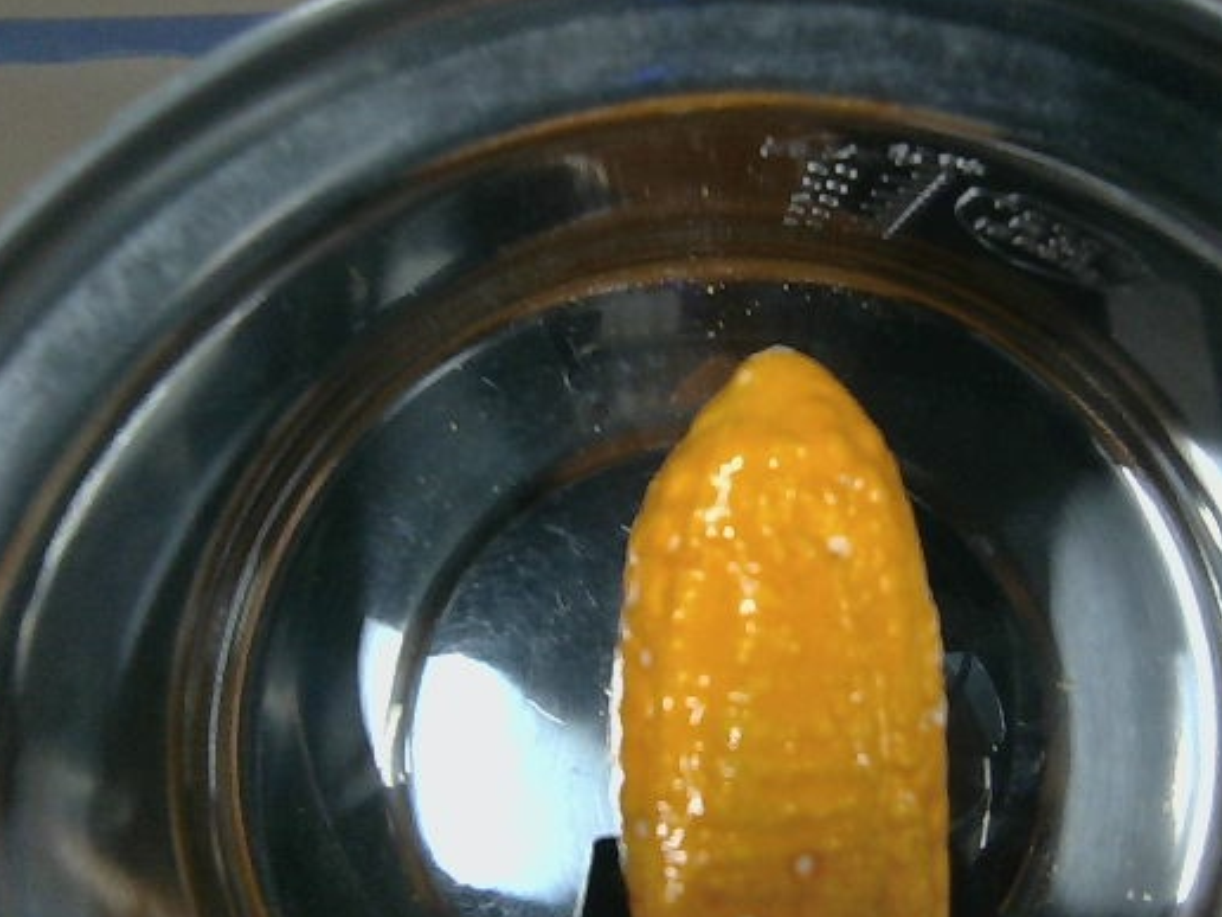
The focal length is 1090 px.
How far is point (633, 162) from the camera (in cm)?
15.3
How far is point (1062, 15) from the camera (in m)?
0.126
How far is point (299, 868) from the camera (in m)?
0.196
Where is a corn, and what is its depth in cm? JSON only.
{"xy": [785, 806], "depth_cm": 12.9}
